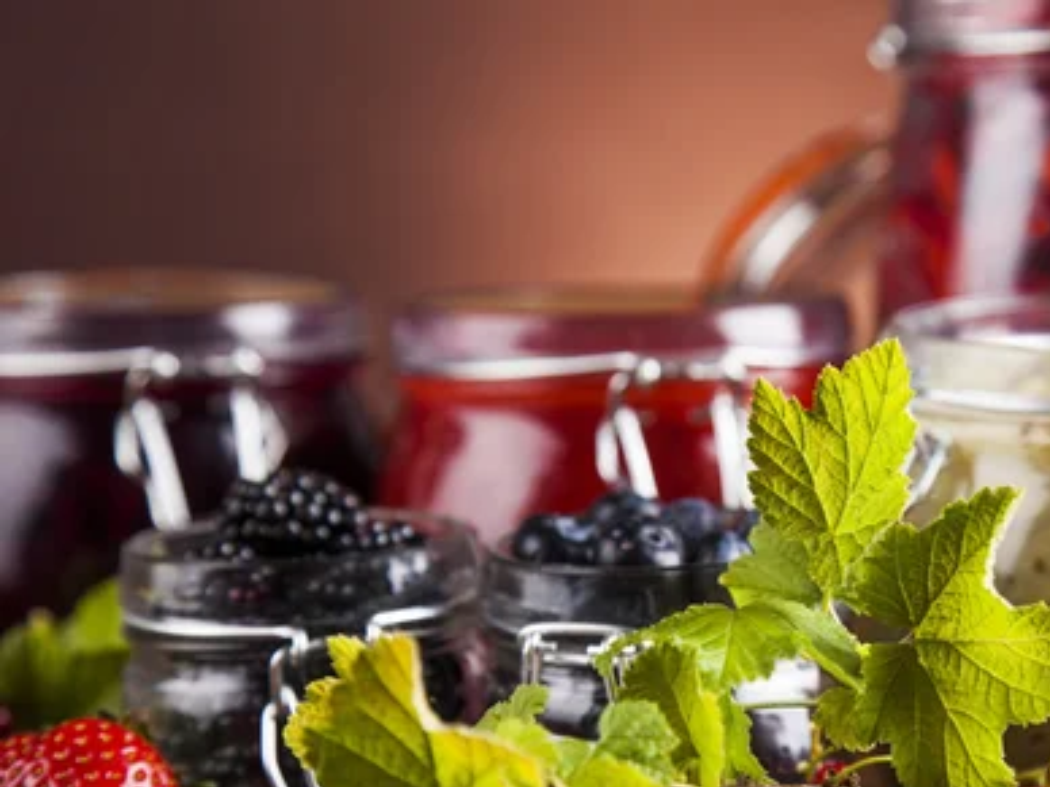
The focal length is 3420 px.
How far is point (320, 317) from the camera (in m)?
0.709
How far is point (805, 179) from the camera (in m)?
0.767
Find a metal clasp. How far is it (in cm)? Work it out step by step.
Pixel: (158, 447)
Edges: (120, 466), (261, 396)
Apparent size = √((261 − 120)² + (466 − 396)²) = 157 px
Physical size ≈ 3.1 cm
Depth = focal length × physical size / apparent size = 3420 × 3.1 / 157 = 67.5 cm
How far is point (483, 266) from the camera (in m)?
0.866
